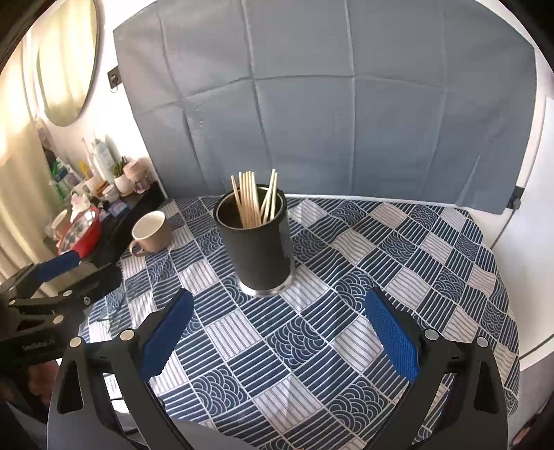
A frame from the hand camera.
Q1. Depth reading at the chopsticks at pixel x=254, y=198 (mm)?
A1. 339 millimetres

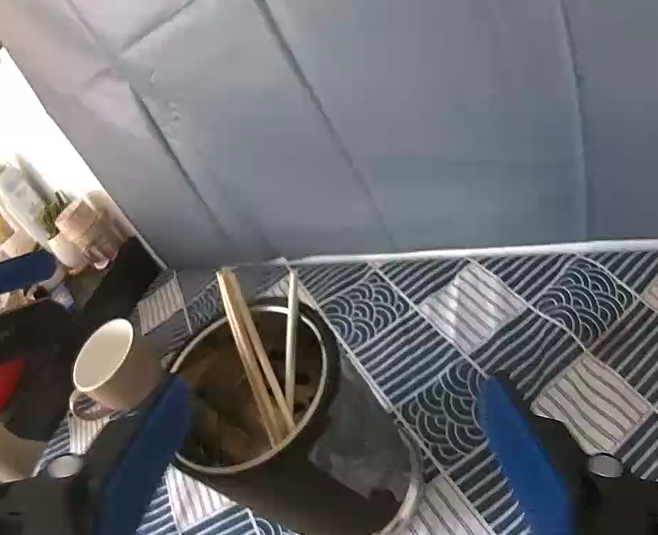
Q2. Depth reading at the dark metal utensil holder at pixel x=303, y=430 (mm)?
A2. 175 millimetres

